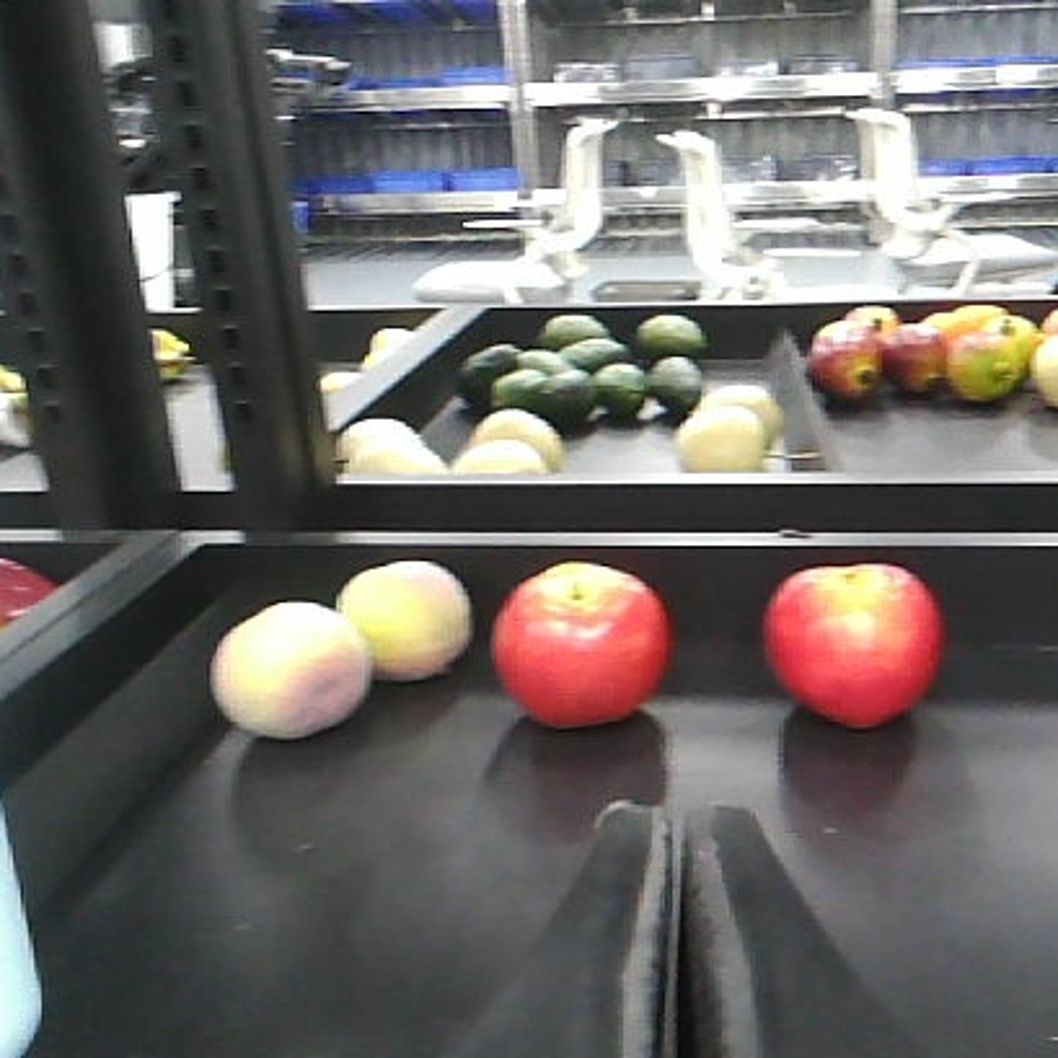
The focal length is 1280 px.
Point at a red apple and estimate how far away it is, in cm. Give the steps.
Location: (854, 632)
Edge pixels: (766, 646), (940, 646)
Apparent size = 940 - 766 = 174 px
Real size ≈ 9.7 cm
Distance = focal length · real size / apparent size = 1280 · 9.7 / 174 = 71.4 cm
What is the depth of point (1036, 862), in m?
0.606
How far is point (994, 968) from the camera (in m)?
0.535
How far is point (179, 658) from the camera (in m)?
0.818
